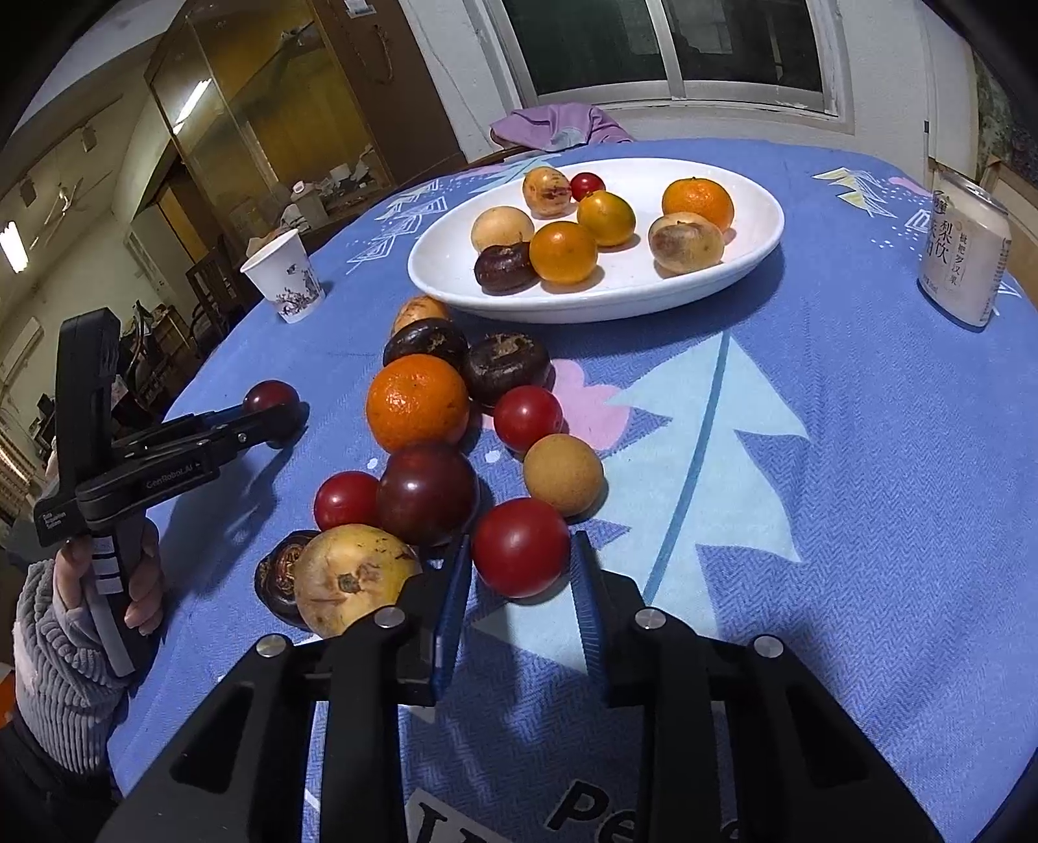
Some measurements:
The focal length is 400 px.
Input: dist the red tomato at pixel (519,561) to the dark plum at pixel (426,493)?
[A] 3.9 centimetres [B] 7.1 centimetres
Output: [A]
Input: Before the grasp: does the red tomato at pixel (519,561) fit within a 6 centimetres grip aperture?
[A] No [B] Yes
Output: [B]
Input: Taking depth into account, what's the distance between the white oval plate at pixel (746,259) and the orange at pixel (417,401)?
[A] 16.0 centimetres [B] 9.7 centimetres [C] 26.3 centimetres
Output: [A]
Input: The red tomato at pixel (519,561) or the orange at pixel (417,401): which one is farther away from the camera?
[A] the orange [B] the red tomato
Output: [A]
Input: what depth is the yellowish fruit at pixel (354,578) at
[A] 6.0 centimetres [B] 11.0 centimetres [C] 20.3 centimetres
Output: [B]
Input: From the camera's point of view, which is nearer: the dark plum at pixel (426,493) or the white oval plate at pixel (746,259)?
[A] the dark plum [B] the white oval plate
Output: [A]
